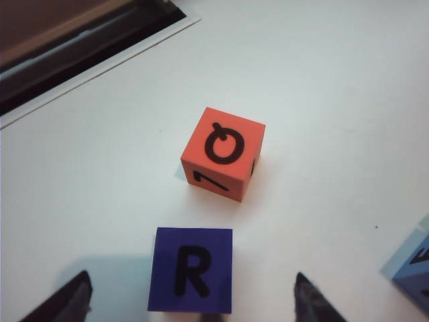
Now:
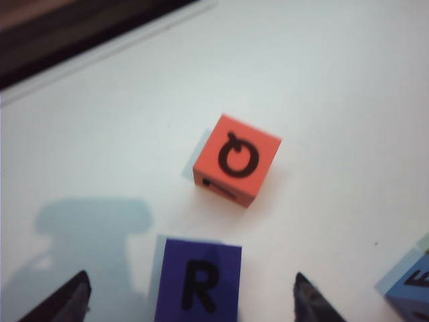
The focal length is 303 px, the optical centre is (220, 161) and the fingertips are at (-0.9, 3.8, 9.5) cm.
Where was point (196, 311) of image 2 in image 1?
[190, 297]
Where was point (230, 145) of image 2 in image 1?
[215, 135]
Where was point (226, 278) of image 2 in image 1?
[218, 260]
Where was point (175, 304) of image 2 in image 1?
[169, 291]
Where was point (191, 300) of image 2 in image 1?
[184, 286]
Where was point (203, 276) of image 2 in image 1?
[195, 260]
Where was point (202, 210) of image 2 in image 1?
[196, 208]
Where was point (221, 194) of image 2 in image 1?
[214, 189]
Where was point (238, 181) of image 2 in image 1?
[226, 167]
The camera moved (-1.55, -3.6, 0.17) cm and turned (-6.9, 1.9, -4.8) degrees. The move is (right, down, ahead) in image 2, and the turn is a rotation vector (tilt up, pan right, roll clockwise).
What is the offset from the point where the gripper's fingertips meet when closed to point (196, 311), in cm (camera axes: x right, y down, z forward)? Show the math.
Same point in image 1: (190, 297)
Lens distortion: small
Corrected for the turn = (190, 297) rotated by (6.9, -1.9, 4.8) degrees = (172, 253)
Parallax in y = 253 - 311 = -58 px
Pixels from centre = 253 - 161 = 92 px
Depth = (focal length * move down - pixels from centre * move ahead) / parallax = (303 * (-3.6) - 92 * 0.17) / (-58) = (-1090.8 - 15.64) / (-58) = -1106.44 / (-58) = 19.1 cm
Right of the camera = (x - centre x) * depth / focal length = (196 - 220) * 19.1 / 303 = -1.5 cm
Down from the camera = (y - centre y) * depth / focal length = (311 - 161) * 19.1 / 303 = 9.5 cm
From the fingertips = (right, down, depth) - fingertips = (-1.5, 9.5, 19.1) - (-0.9, 3.8, 9.5) = (-0.6, 5.7, 9.6) cm
If I closed now, would that point be between the fingertips? no
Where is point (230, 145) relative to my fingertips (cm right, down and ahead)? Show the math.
Same point in image 1: (215, 135)
Lens distortion: small
Corrected for the turn = (215, 135) rotated by (6.9, -1.9, 4.8) degrees = (209, 97)
Parallax in y = 97 - 145 = -48 px
Pixels from centre = 97 - 161 = -64 px
Depth = (focal length * move down - pixels from centre * move ahead) / parallax = (303 * (-3.6) - (-64) * 0.17) / (-48) = (-1090.8 - (-10.88)) / (-48) = -1079.92 / (-48) = 22.5 cm
Right of the camera = (x - centre x) * depth / focal length = (230 - 220) * 22.5 / 303 = 0.7 cm
Down from the camera = (y - centre y) * depth / focal length = (145 - 161) * 22.5 / 303 = -1.2 cm
From the fingertips = (right, down, depth) - fingertips = (0.7, -1.2, 22.5) - (-0.9, 3.8, 9.5) = (1.6, -5.0, 13.0) cm
If I closed now, would that point be between the fingertips? no
